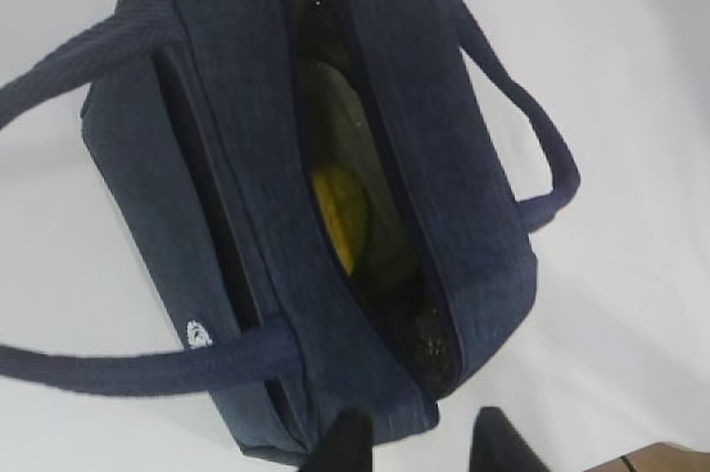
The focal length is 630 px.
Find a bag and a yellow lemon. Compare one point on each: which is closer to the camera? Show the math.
Bag: pixel (257, 191), depth ~ 21.3 cm
Yellow lemon: pixel (337, 216), depth ~ 30.3 cm
Depths: 21.3 < 30.3
Closer to the camera: bag
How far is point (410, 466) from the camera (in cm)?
41.1
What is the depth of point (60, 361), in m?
0.193
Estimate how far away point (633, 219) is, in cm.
51.6
